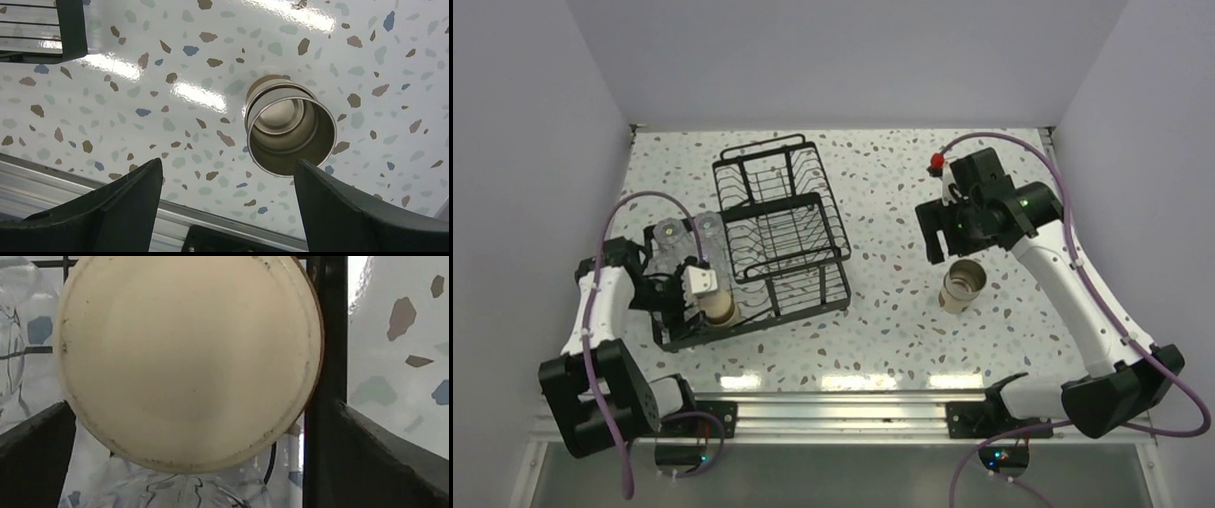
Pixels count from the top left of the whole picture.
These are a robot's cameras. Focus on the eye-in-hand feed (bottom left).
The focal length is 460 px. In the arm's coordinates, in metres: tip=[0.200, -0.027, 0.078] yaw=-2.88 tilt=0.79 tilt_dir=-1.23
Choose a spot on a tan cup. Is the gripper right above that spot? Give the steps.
Tan cup: pixel (190, 338)
Where the gripper would land: (199, 407)
Offset right in the picture ≈ 0.003 m
Offset up in the picture ≈ 0.025 m
Picture right, in the arm's axes = (cos(yaw), sin(yaw)) = (cos(-2.88), sin(-2.88)) = (-0.966, -0.259)
Picture up, in the arm's axes = (-sin(yaw), cos(yaw)) = (0.259, -0.966)
Move = offset right × picture right + offset up × picture up = 0.003 × (-0.966, -0.259) + 0.025 × (0.259, -0.966) = (0.004, -0.025) m
New position = tip + move = (0.200, -0.027) + (0.004, -0.025) = (0.204, -0.052) m
Distance to move = √(0.004² + (-0.025)²) = 0.025 m
Lined up (within 0.02 m)? 0.025 ≥ 0.02, so no
